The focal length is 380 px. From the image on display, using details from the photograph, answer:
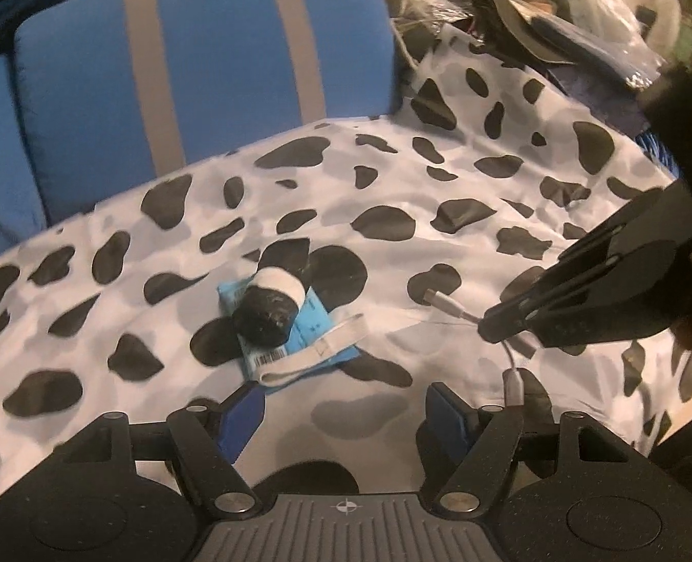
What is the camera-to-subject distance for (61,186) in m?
0.392

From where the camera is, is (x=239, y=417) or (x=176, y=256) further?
(x=176, y=256)

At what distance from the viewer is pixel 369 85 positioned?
1.855 feet

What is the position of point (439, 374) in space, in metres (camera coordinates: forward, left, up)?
(0.262, -0.068, -0.067)

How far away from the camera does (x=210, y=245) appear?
15.74 inches

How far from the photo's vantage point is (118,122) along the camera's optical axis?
39.6 cm

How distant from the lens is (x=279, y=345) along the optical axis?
26.7cm

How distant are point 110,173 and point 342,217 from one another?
1.034 feet

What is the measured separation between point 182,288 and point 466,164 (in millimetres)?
414

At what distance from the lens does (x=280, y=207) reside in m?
0.436

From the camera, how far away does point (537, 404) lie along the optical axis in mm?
237

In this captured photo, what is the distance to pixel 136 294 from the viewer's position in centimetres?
33.5

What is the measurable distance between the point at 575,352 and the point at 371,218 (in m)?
0.245

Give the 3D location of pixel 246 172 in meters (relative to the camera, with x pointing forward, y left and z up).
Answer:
(0.476, 0.130, 0.144)

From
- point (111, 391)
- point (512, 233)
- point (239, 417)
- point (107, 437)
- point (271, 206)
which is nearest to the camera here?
point (107, 437)

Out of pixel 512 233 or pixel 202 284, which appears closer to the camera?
pixel 202 284

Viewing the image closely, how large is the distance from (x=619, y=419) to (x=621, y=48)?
0.944 m
